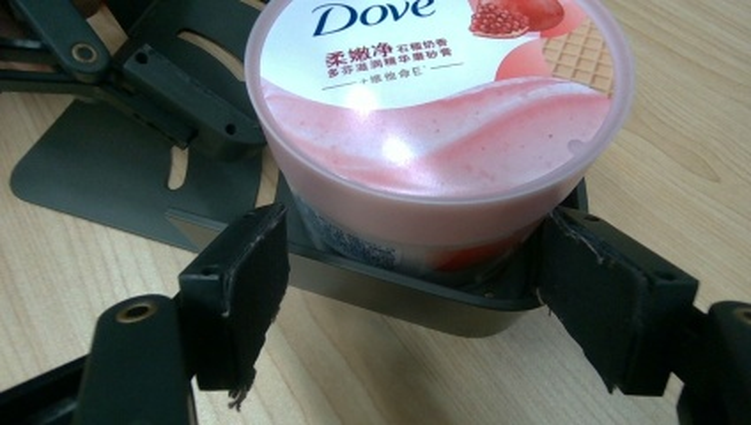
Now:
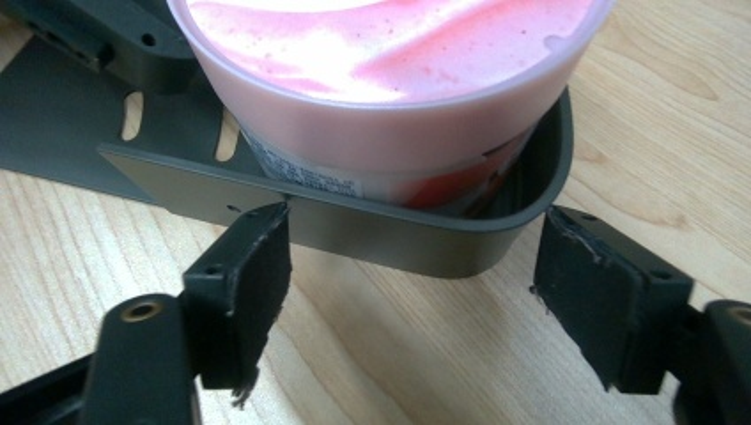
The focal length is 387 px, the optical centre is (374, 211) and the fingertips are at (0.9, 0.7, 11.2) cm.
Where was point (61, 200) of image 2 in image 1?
[113, 245]
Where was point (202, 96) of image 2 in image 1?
[251, 160]
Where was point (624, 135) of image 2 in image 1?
[633, 211]
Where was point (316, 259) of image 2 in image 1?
[347, 312]
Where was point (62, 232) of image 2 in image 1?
[114, 275]
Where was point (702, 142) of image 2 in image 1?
[704, 222]
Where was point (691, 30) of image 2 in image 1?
[697, 113]
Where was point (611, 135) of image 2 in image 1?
[622, 210]
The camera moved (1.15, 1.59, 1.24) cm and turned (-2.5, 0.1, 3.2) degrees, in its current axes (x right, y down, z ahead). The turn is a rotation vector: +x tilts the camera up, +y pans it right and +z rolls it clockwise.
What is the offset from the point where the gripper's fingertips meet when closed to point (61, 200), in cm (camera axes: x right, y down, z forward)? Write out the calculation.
Match in image 1: (113, 245)
Lens distortion: small
With the camera's turn undone = (113, 245) rotated by (2.5, -0.1, -3.2) degrees = (115, 243)
Disparity in x = 115 − 61 = 54 px
Pixels from centre = 115 − 374 = -259 px
Depth = (focal length × move right − pixels from centre × move ahead) / disparity = (387 × 1.15 − (-259) × 1.24) / 54 = (445.05 − (-321.16)) / 54 = 766.21 / 54 = 14.2 cm
Right of the camera ≈ -11.7 cm
Down from the camera ≈ -0.4 cm
From the fingertips = (right, down, depth) − fingertips = (-11.7, -0.4, 14.2) − (0.9, 0.7, 11.2) = (-12.6, -1.1, 3.0) cm
Would closing now pinch that exact spot? no
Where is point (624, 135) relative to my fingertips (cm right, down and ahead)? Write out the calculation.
Match in image 1: (633, 211)
Lens distortion: small
With the camera's turn undone = (633, 211) rotated by (2.5, -0.1, -3.2) degrees = (632, 180)
Disparity in y = 180 − 135 = 45 px
Pixels from centre = 180 − 211 = -31 px
Depth = (focal length × move down − pixels from centre × move ahead) / disparity = (387 × 1.59 − (-31) × 1.24) / 45 = (615.33 − (-38.44)) / 45 = 653.77 / 45 = 14.5 cm
Right of the camera = (x − centre x) × depth / focal length = (624 − 374) × 14.5 / 387 = 9.4 cm
Down from the camera = (y − centre y) × depth / focal length = (135 − 211) × 14.5 / 387 = -2.8 cm
From the fingertips = (right, down, depth) − fingertips = (9.4, -2.8, 14.5) − (0.9, 0.7, 11.2) = (8.5, -3.5, 3.3) cm
Would closing now pinch that exact spot? no
